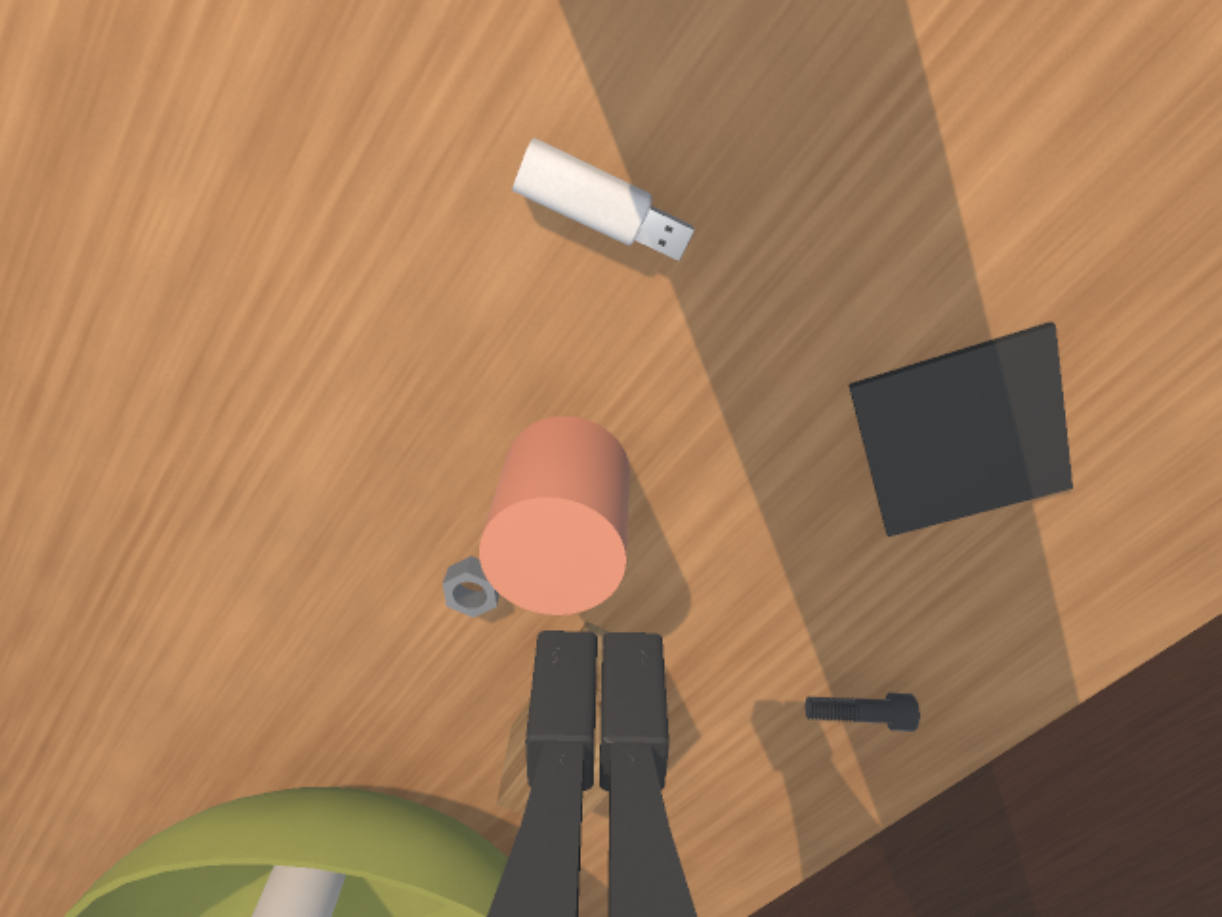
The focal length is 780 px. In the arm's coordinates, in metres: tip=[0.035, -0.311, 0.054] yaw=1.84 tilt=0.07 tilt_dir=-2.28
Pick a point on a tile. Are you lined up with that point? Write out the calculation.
Tile: pixel (967, 430)
Where the gripper would land: (622, 362)
Error right in the image ≈ 0.095 m
Error up in the image ≈ -0.015 m
Image right, in the arm's axes = (cos(yaw), sin(yaw)) = (cos(1.84), sin(1.84)) = (-0.266, 0.964)
Image up, in the arm's axes = (-sin(yaw), cos(yaw)) = (-0.964, -0.266)
Move = error right × image right + error up × image up = 0.095 × (-0.266, 0.964) + (-0.015) × (-0.964, -0.266) = (-0.011, 0.096) m
New position = tip + move = (0.035, -0.311) + (-0.011, 0.096) = (0.024, -0.215) m
Length of the move = √((-0.011)² + 0.096²) = 0.097 m
Lined up (within 0.02 m)? 0.097 ≥ 0.02, so no
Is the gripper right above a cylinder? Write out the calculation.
Cylinder: pixel (558, 518)
Where the gripper would land: (622, 362)
Error right in the image ≈ -0.014 m
Error up in the image ≈ -0.023 m
Image right, in the arm's axes = (cos(yaw), sin(yaw)) = (cos(1.84), sin(1.84)) = (-0.266, 0.964)
Image up, in the arm's axes = (-sin(yaw), cos(yaw)) = (-0.964, -0.266)
Move = error right × image right + error up × image up = -0.014 × (-0.266, 0.964) + (-0.023) × (-0.964, -0.266) = (0.026, -0.007) m
New position = tip + move = (0.035, -0.311) + (0.026, -0.007) = (0.061, -0.318) m
Length of the move = √(0.026² + (-0.007)²) = 0.027 m
Lined up (within 0.02 m)? 0.027 ≥ 0.02, so no
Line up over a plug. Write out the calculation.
Plug: pixel (598, 199)
Where the gripper would land: (622, 362)
Error right in the image ≈ -0.007 m
Error up in the image ≈ 0.046 m
Image right, in the arm's axes = (cos(yaw), sin(yaw)) = (cos(1.84), sin(1.84)) = (-0.266, 0.964)
Image up, in the arm's axes = (-sin(yaw), cos(yaw)) = (-0.964, -0.266)
Move = error right × image right + error up × image up = -0.007 × (-0.266, 0.964) + 0.046 × (-0.964, -0.266) = (-0.042, -0.019) m
New position = tip + move = (0.035, -0.311) + (-0.042, -0.019) = (-0.007, -0.330) m
Length of the move = √((-0.042)² + (-0.019)²) = 0.046 m
Lined up already (within 0.02 m)? 0.046 ≥ 0.02, so no
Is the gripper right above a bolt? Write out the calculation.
Bolt: pixel (867, 709)
Where the gripper would land: (622, 362)
Error right in the image ≈ 0.087 m
Error up in the image ≈ -0.118 m
Image right, in the arm's axes = (cos(yaw), sin(yaw)) = (cos(1.84), sin(1.84)) = (-0.266, 0.964)
Image up, in the arm's axes = (-sin(yaw), cos(yaw)) = (-0.964, -0.266)
Move = error right × image right + error up × image up = 0.087 × (-0.266, 0.964) + (-0.118) × (-0.964, -0.266) = (0.091, 0.115) m
New position = tip + move = (0.035, -0.311) + (0.091, 0.115) = (0.126, -0.196) m
Length of the move = √(0.091² + 0.115²) = 0.147 m
Lined up (within 0.02 m)? 0.147 ≥ 0.02, so no
